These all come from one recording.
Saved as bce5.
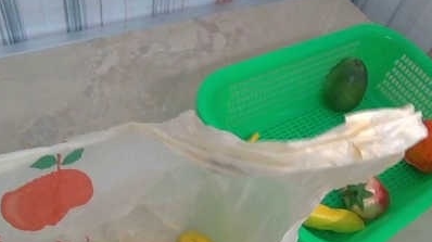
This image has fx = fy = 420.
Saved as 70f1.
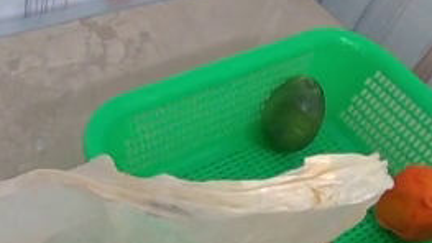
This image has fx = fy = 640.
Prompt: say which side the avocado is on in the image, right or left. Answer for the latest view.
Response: right

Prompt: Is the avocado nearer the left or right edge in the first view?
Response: right

